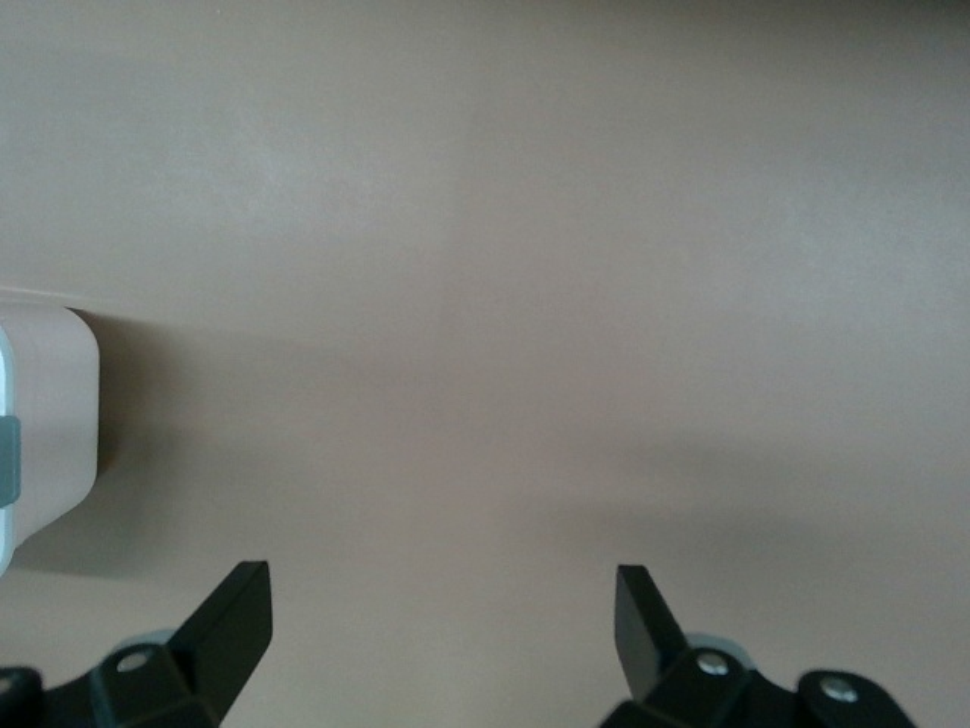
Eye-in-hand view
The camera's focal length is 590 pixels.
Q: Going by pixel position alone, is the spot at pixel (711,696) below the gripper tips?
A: yes
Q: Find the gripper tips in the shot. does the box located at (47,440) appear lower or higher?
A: higher
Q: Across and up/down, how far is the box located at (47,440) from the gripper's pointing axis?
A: 33.3 cm left and 3.2 cm down
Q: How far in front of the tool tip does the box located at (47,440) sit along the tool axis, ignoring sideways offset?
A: approximately 29.4 cm
